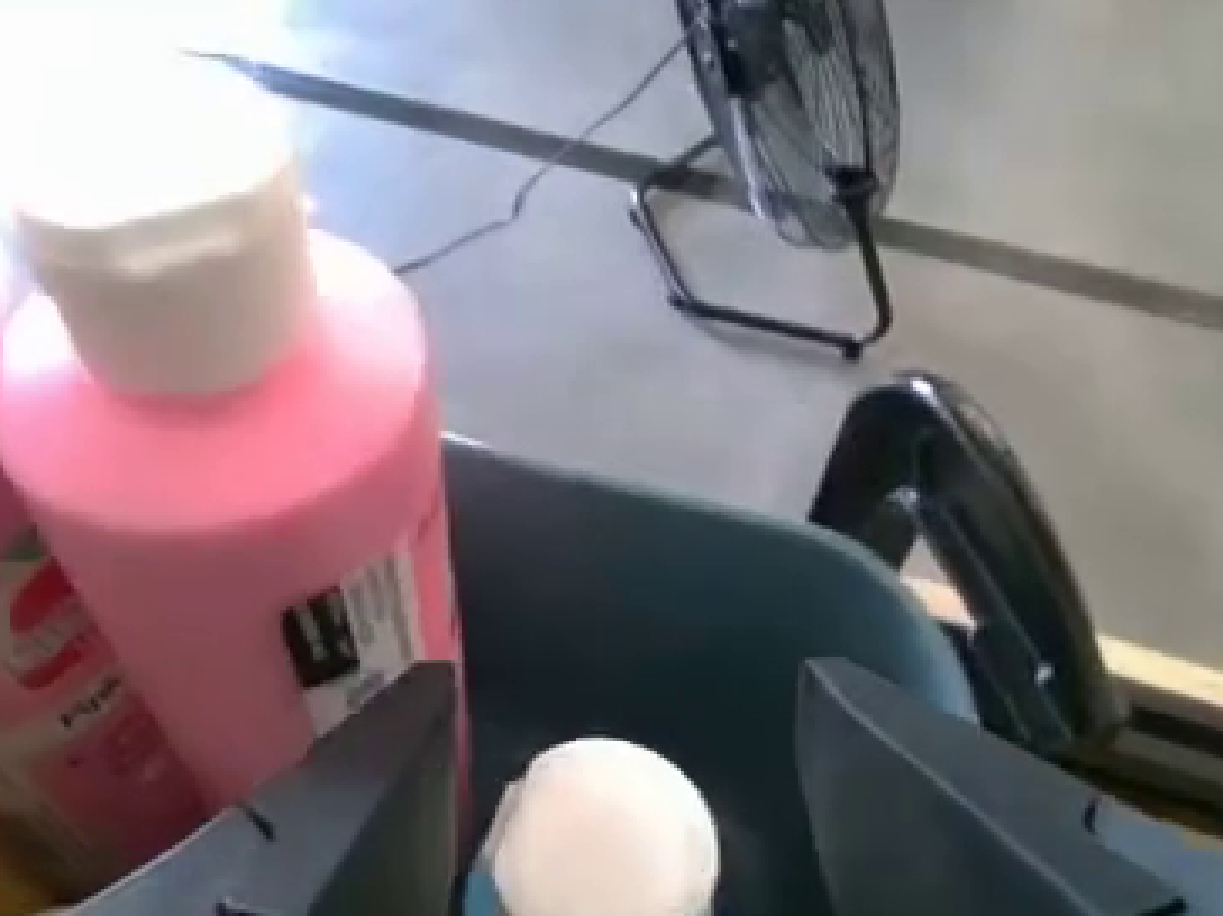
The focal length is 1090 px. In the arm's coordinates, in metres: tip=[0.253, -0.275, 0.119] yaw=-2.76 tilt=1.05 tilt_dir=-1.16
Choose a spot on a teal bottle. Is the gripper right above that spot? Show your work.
Teal bottle: pixel (591, 894)
Going straight down, the gripper lands at: (642, 790)
Gap right in the image ≈ -0.007 m
Gap up in the image ≈ -0.011 m
Image right, in the arm's axes = (cos(yaw), sin(yaw)) = (cos(-2.76), sin(-2.76)) = (-0.928, -0.372)
Image up, in the arm's axes = (-sin(yaw), cos(yaw)) = (0.372, -0.928)
Move = gap right * image right + gap up * image up = -0.007 * (-0.928, -0.372) + (-0.011) * (0.372, -0.928) = (0.002, 0.013) m
New position = tip + move = (0.253, -0.275) + (0.002, 0.013) = (0.255, -0.262) m
Distance to move = sqrt(0.002^2 + 0.013^2) = 0.013 m
Lined up (within 0.02 m)? 0.013 < 0.02, so yes
